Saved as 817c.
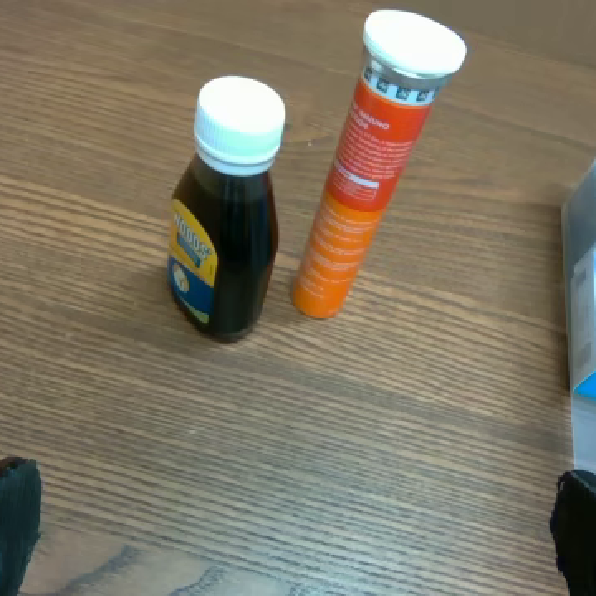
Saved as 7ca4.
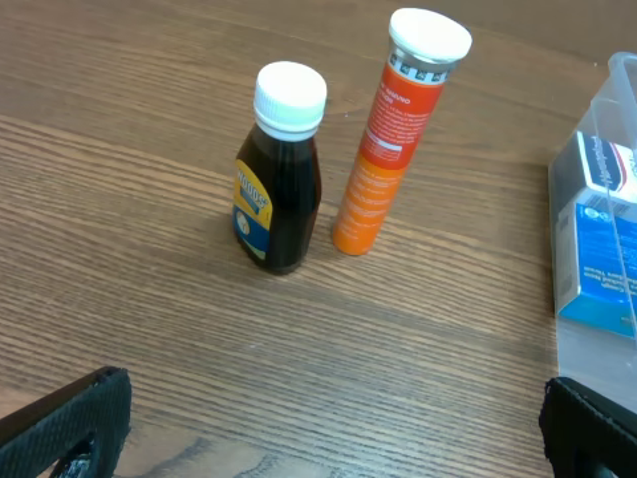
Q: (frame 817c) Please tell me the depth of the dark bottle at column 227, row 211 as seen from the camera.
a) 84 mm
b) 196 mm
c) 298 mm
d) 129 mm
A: b) 196 mm
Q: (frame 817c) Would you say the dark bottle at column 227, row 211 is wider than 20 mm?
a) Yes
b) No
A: a) Yes
